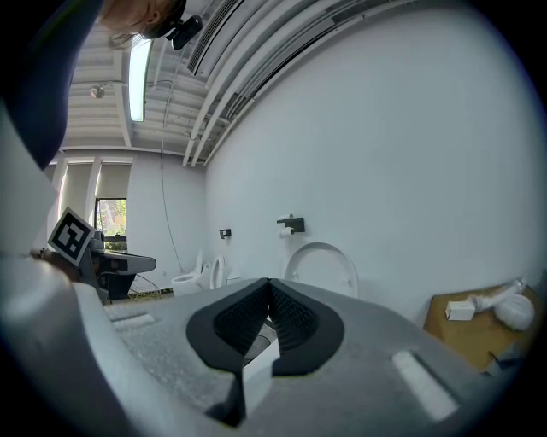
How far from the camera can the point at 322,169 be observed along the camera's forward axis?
738mm

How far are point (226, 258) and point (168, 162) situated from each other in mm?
2231

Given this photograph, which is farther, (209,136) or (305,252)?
(209,136)

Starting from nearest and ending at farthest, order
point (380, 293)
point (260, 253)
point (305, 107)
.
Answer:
1. point (380, 293)
2. point (305, 107)
3. point (260, 253)

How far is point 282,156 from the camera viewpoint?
97.0 centimetres

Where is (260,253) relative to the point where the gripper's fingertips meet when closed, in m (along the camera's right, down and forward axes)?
(-0.103, 0.295, 1.091)

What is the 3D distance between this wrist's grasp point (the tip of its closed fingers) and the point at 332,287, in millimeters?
538

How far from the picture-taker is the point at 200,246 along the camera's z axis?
7.572ft

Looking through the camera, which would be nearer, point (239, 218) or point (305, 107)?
point (305, 107)

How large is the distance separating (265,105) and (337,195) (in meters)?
1.217

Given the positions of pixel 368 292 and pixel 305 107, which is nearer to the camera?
pixel 368 292

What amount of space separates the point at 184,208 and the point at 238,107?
197.8 centimetres

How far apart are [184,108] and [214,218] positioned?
178.4 centimetres

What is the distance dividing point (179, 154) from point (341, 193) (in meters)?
2.798

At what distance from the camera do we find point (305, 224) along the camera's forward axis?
83.8 cm

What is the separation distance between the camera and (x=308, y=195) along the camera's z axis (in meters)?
0.817

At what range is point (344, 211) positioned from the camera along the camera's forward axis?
0.652 m

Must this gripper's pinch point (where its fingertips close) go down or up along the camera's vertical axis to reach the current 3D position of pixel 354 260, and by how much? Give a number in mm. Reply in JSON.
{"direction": "down", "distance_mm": 180}

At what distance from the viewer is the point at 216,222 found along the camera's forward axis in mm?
2003

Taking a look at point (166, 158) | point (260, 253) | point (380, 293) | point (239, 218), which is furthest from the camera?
point (166, 158)

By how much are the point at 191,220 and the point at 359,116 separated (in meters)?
2.758

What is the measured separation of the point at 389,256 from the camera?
482mm

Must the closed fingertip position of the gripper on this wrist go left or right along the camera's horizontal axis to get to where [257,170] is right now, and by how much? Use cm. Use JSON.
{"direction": "left", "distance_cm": 12.9}

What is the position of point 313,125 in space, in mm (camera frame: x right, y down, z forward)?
(283, -633, 759)

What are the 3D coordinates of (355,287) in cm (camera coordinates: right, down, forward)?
(32.8, 27.7, 42.5)

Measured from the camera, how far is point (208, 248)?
237.8cm

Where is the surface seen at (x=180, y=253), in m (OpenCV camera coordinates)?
(-1.689, 0.667, 2.080)
